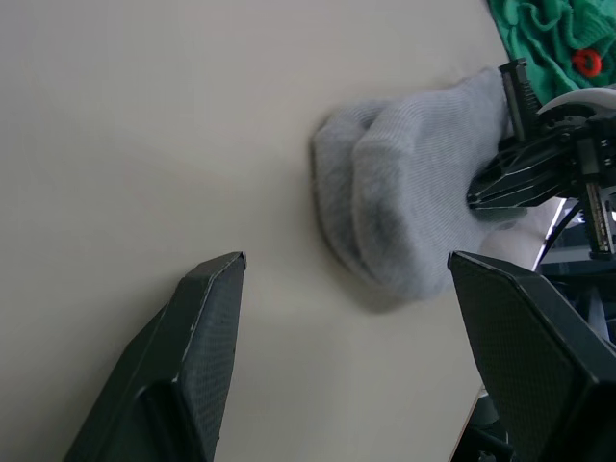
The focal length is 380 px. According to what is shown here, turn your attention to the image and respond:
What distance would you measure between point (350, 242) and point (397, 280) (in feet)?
0.07

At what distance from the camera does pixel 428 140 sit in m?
0.14

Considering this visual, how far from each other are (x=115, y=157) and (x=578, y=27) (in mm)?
475

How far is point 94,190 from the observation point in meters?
0.08

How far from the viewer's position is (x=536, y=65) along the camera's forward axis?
0.39 meters

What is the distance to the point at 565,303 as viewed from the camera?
67mm

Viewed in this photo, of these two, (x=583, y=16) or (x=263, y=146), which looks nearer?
(x=263, y=146)

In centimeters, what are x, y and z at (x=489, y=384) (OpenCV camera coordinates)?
(3.9, 3.3, 8.0)

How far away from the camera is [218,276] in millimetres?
81

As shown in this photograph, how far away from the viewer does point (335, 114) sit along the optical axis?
0.439 feet

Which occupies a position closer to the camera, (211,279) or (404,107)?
(211,279)

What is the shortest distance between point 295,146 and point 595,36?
0.42 m

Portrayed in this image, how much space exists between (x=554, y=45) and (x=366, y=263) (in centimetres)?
41.1

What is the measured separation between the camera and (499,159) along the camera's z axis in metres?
0.19

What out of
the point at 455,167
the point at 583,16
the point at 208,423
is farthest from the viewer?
the point at 583,16

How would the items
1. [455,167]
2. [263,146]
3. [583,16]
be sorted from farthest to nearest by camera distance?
[583,16] > [455,167] > [263,146]

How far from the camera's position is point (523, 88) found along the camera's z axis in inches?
8.25

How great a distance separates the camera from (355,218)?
0.12 metres

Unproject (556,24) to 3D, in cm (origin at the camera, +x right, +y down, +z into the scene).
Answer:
(25.0, -20.7, 37.4)

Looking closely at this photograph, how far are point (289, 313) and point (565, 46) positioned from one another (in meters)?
0.45

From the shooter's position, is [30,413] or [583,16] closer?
[30,413]

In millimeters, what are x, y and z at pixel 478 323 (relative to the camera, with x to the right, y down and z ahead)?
(38, 21, 85)

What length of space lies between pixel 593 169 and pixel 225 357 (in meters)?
0.20
